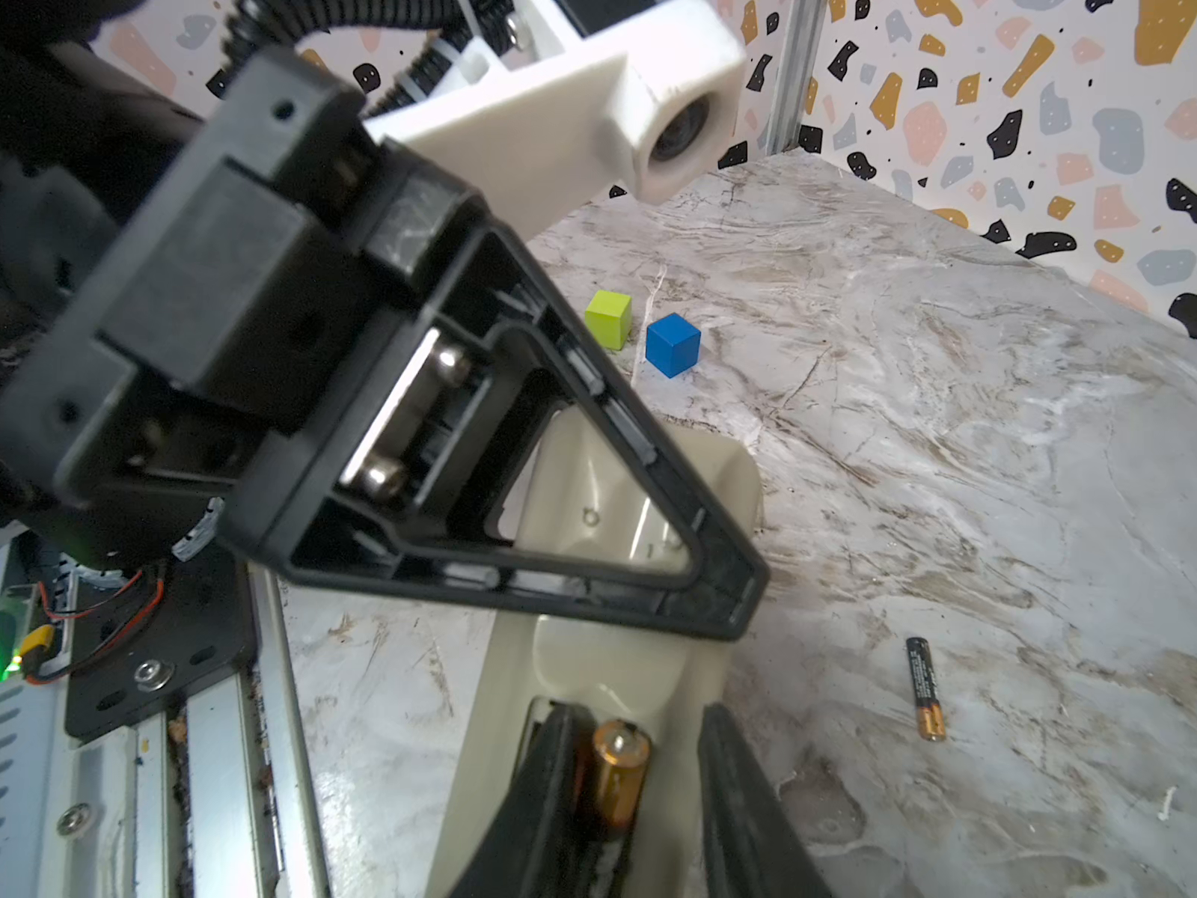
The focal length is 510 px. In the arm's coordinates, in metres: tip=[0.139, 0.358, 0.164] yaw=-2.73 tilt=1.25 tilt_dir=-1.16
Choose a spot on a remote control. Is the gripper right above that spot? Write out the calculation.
Remote control: at (616, 668)
Going straight down, the gripper lands at: (633, 731)
Offset right in the picture ≈ -0.003 m
Offset up in the picture ≈ 0.009 m
Picture right, in the arm's axes = (cos(yaw), sin(yaw)) = (cos(-2.73), sin(-2.73)) = (-0.916, -0.400)
Picture up, in the arm's axes = (-sin(yaw), cos(yaw)) = (0.400, -0.916)
Move = offset right × picture right + offset up × picture up = -0.003 × (-0.916, -0.400) + 0.009 × (0.400, -0.916) = (0.006, -0.007) m
New position = tip + move = (0.139, 0.358) + (0.006, -0.007) = (0.145, 0.351) m
Length of the move = √(0.006² + (-0.007)²) = 0.009 m
Lined up (within 0.02 m)? 0.009 < 0.02, so yes
